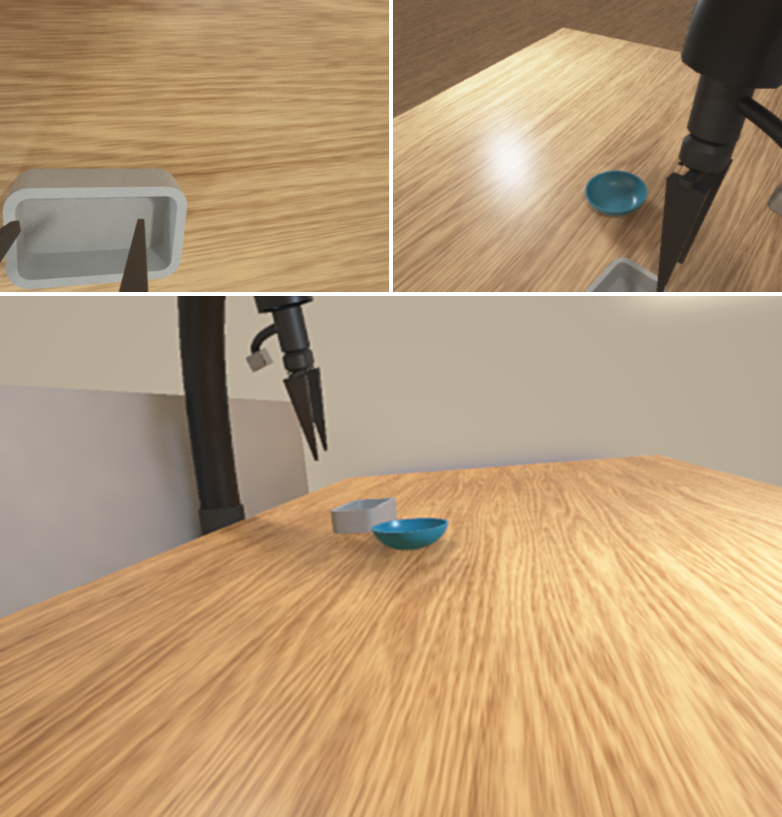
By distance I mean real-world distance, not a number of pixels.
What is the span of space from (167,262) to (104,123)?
0.371 feet

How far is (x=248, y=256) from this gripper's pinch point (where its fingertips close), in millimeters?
213

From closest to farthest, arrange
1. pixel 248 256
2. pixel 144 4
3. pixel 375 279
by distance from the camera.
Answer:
pixel 144 4, pixel 248 256, pixel 375 279

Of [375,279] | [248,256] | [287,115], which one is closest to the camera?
[287,115]

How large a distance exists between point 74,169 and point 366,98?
0.24m

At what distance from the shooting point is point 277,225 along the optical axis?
320mm

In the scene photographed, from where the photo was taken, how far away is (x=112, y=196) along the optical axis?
0.23 meters

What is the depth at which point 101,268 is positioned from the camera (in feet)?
0.83

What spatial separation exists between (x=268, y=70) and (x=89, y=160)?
0.492 feet

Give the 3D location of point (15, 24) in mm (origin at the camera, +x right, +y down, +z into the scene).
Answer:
(-110, -75, 213)

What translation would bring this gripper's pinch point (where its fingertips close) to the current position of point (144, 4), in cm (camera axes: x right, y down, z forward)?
(1.5, -12.6, 8.7)

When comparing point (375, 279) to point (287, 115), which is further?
point (375, 279)

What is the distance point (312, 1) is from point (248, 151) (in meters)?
0.12

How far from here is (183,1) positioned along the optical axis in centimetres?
23.8

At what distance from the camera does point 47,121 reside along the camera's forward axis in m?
0.23

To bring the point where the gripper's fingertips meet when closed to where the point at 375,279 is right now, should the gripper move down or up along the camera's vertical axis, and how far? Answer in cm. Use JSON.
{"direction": "down", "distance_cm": 10.6}

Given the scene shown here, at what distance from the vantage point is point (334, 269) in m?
0.36

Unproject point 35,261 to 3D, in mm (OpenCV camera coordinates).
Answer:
(-115, 84, 250)

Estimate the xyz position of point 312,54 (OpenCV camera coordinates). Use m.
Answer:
(0.091, -0.071, 0.279)

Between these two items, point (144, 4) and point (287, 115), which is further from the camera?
point (287, 115)

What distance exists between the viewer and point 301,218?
0.33m

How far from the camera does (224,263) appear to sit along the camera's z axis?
317mm

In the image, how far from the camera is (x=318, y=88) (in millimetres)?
289

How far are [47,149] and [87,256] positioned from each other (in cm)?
8.7

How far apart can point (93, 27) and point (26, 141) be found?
0.291 ft
